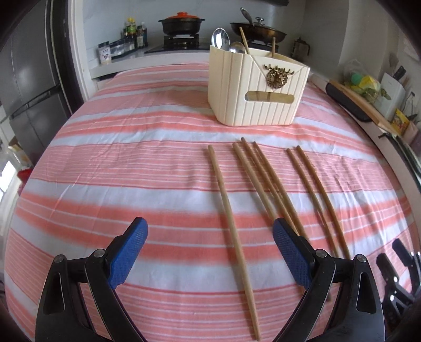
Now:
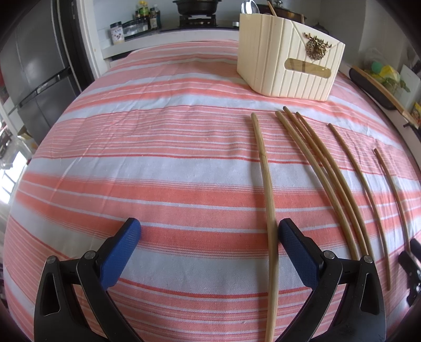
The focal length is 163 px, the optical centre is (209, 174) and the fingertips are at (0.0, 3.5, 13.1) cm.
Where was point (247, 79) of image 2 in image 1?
[214, 110]
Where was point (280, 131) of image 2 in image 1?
[234, 162]
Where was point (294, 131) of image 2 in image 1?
[246, 161]
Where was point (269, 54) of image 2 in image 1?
[230, 89]
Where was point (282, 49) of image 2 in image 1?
[242, 83]
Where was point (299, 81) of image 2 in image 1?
[261, 110]
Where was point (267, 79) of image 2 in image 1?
[229, 112]
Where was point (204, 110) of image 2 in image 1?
[171, 145]
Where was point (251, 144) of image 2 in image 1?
[206, 176]
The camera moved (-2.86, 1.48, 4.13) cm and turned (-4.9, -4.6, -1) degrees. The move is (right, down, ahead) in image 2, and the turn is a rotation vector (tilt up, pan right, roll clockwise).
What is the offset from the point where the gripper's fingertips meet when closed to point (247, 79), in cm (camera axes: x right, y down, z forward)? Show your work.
Same point in image 1: (214, 110)
Lens distortion: too large to triangulate
Estimated depth ≈ 22.8 cm
Right of the camera ≈ 6.2 cm
Down from the camera ≈ -15.5 cm
Offset = (right, down, depth) - fingertips = (6.2, -15.5, 22.8) - (0.0, 3.5, 13.1) = (6.2, -19.0, 9.7) cm
Would closing now pinch that exact spot? no
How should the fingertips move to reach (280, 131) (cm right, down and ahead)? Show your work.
Same point in image 1: (234, 162)
Lens distortion: too large to triangulate
Estimated depth ≈ 16.3 cm
Right of the camera ≈ 7.8 cm
Down from the camera ≈ -4.7 cm
Offset = (right, down, depth) - fingertips = (7.8, -4.7, 16.3) - (0.0, 3.5, 13.1) = (7.8, -8.2, 3.2) cm
Would closing now pinch that exact spot? no
